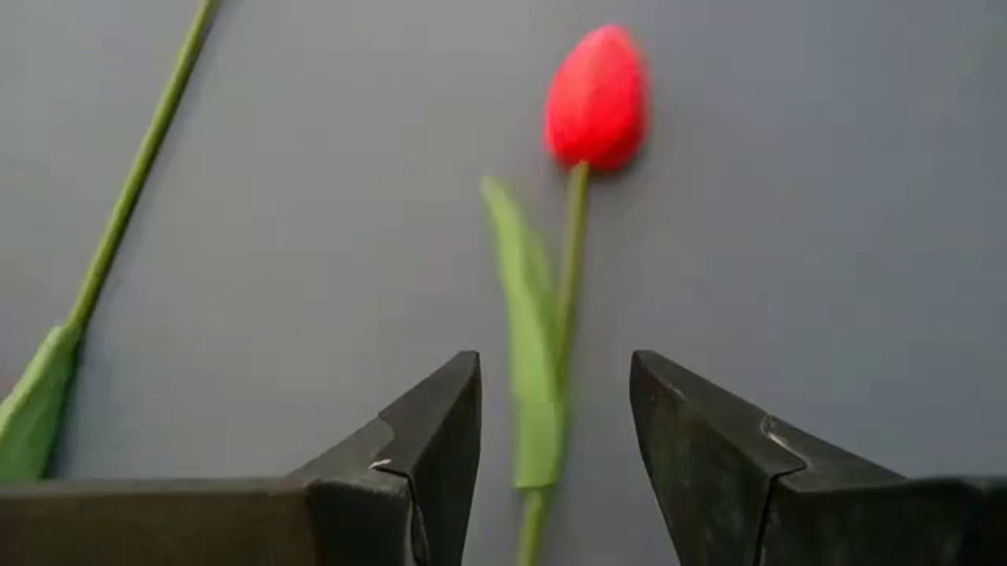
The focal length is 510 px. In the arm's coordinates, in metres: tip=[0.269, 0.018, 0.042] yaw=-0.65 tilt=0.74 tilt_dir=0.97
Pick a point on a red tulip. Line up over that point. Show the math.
Red tulip: at (595, 98)
Where the gripper would land: (550, 411)
Error right in the picture ≈ 0.016 m
Error up in the picture ≈ 0.090 m
Picture right, in the arm's axes = (cos(yaw), sin(yaw)) = (cos(-0.65), sin(-0.65)) = (0.796, -0.605)
Picture up, in the arm's axes = (-sin(yaw), cos(yaw)) = (0.605, 0.796)
Move = error right · picture right + error up · picture up = 0.016 · (0.796, -0.605) + 0.090 · (0.605, 0.796) = (0.067, 0.062) m
Target = tip + move = (0.269, 0.018) + (0.067, 0.062) = (0.336, 0.080) m
Length of the move = √(0.067² + 0.062²) = 0.091 m
Lined up before moving (within 0.02 m)? 0.091 ≥ 0.02, so no
